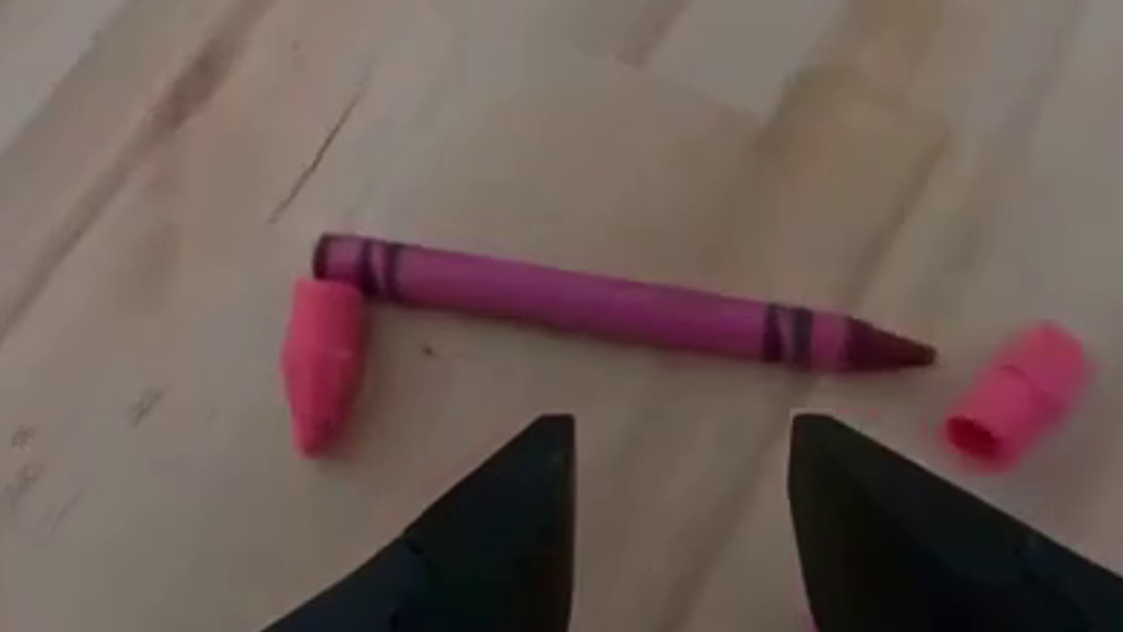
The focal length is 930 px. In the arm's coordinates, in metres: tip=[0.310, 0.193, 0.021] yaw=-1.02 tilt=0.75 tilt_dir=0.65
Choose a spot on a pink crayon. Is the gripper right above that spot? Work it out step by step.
Pink crayon: at (613, 305)
Going straight down, the gripper lands at: (699, 489)
Offset right in the image ≈ -0.011 m
Offset up in the image ≈ 0.026 m
Image right, in the arm's axes = (cos(yaw), sin(yaw)) = (cos(-1.02), sin(-1.02)) = (0.523, -0.852)
Image up, in the arm's axes = (-sin(yaw), cos(yaw)) = (0.852, 0.523)
Move = offset right * image right + offset up * image up = -0.011 * (0.523, -0.852) + 0.026 * (0.852, 0.523) = (0.016, 0.023) m
Target = tip + move = (0.310, 0.193) + (0.016, 0.023) = (0.326, 0.216) m
Length of the move = sqrt(0.016^2 + 0.023^2) = 0.028 m
Lined up (within 0.02 m)? 0.028 >= 0.02, so no
